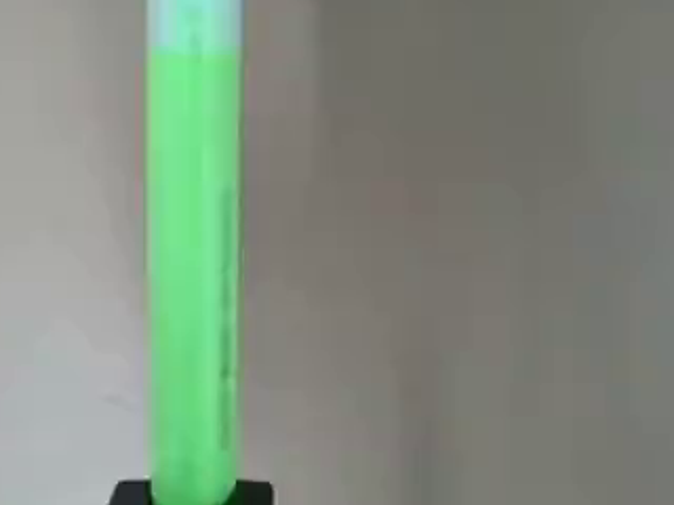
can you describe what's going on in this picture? a bright green, pen-like tube stands upright on the left side of the view, with a paler section at the top. its lower end sits between two dark tips that look like the gripper's. behind it is just a plain, blurry grey-brown surface.
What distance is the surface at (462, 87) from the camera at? About 13.0 in
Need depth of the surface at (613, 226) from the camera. About 13.5 in
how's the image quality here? it's pretty soft and blurry, with smeared detail in the background.
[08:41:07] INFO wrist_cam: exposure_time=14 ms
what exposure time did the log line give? the log gives an exposure time of 14 ms.
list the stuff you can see a green pen-like tube, two black gripper tips and a plain greyish background.
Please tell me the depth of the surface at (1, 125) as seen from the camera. About 12.3 in
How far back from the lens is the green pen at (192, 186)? About 5.1 in
